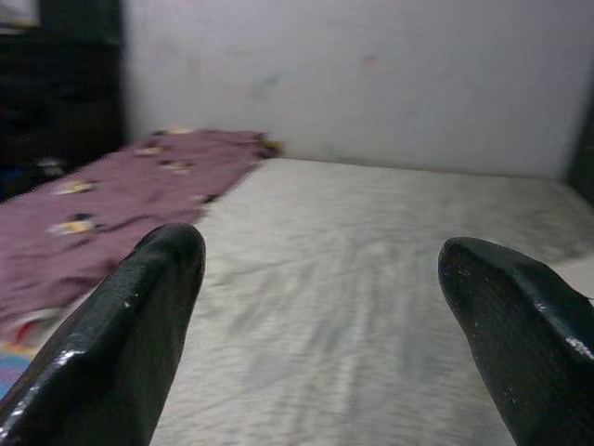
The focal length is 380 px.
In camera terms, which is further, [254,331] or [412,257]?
[412,257]

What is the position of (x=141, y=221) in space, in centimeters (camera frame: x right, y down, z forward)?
(-41.9, -0.3, 99.0)

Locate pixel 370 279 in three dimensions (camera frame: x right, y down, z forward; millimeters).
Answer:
(146, 118, 789)

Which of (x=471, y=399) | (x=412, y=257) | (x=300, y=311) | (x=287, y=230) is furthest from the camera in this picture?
(x=287, y=230)

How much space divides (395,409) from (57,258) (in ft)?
2.52

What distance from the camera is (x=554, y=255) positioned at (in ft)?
2.83

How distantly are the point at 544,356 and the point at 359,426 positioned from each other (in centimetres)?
49.2

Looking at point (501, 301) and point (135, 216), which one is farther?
point (135, 216)

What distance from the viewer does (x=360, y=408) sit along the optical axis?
513 millimetres

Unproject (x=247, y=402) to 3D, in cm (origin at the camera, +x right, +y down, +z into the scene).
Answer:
(-7.4, 24.9, 52.2)

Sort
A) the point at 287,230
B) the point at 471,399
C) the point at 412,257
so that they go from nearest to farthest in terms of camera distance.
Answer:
the point at 471,399 < the point at 412,257 < the point at 287,230

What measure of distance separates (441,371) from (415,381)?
0.163 ft

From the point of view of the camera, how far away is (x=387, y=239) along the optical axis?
942 millimetres

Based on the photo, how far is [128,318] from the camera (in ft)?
0.20

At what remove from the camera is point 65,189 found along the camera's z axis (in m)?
1.23

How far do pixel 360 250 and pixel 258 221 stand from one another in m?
0.30

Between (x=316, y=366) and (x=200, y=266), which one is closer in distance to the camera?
(x=200, y=266)

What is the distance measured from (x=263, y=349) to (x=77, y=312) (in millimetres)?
579

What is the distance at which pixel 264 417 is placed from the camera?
50.1 cm

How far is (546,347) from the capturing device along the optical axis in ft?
0.20

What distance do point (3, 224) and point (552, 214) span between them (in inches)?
59.42

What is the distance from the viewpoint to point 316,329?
653 mm

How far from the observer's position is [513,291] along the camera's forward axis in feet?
0.23
